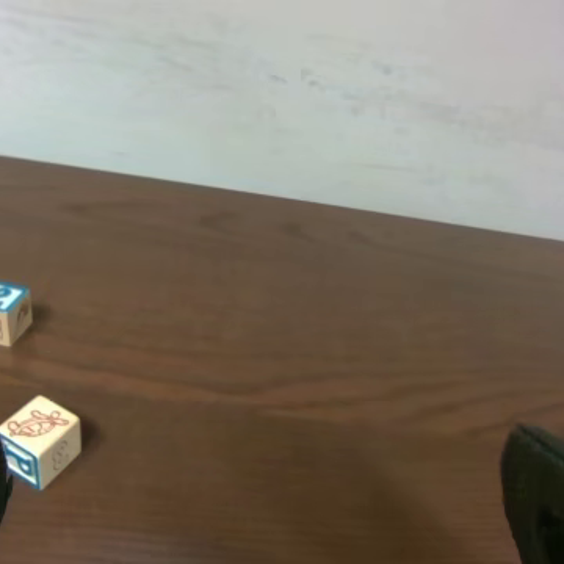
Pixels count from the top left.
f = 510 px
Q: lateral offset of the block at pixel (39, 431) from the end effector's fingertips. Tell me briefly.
It comes to 11 cm to the left.
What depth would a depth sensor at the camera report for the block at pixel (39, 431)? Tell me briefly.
Depth: 26 cm.
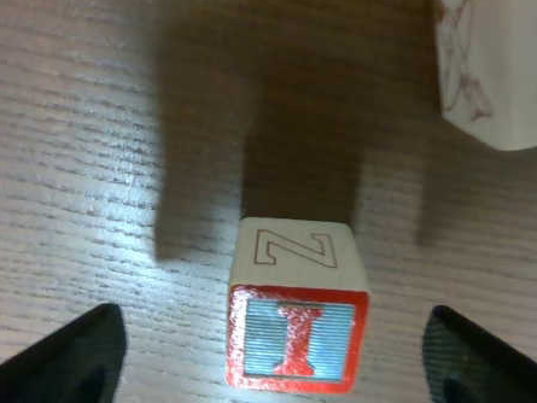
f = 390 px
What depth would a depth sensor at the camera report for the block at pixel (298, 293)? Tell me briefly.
Depth: 8 cm.
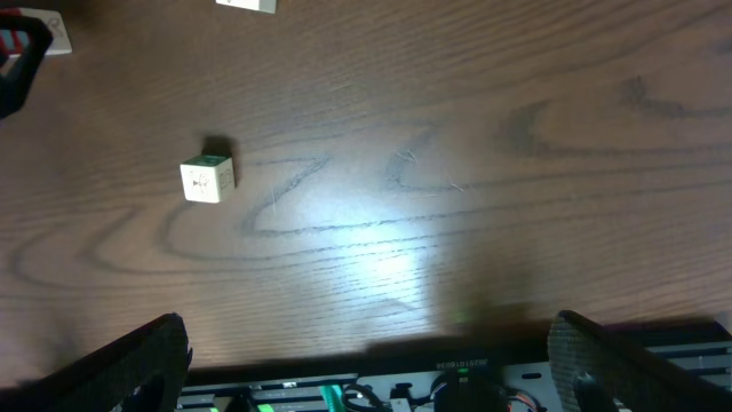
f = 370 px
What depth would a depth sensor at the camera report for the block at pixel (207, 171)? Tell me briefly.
Depth: 29 cm.
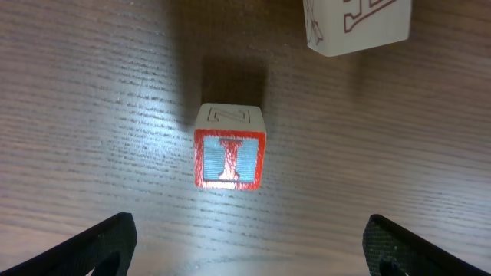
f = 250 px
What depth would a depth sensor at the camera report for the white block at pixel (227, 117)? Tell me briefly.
Depth: 11 cm.
